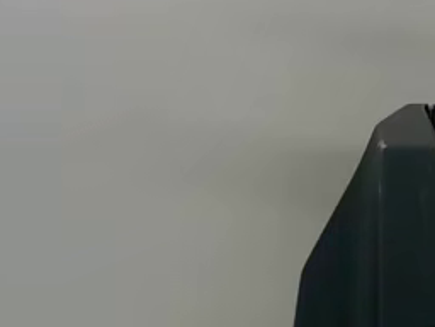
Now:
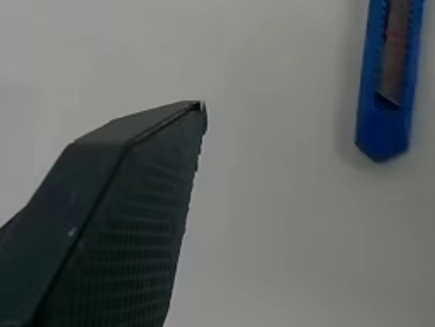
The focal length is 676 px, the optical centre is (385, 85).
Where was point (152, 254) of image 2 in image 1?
on the gripper
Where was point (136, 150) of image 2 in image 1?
on the gripper
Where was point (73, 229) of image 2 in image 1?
on the gripper
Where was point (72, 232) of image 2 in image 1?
on the gripper
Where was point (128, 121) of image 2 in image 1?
on the gripper
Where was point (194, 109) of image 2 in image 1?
on the gripper
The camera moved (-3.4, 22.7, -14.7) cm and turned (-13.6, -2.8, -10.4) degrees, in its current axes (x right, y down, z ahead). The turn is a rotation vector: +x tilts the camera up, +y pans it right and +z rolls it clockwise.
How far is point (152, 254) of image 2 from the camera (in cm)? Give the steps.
In image 1: it moves with the camera, so can't triangulate
Depth: about 7.9 cm
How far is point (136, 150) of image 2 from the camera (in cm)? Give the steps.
In image 1: it moves with the camera, so can't triangulate
Depth: about 7.6 cm
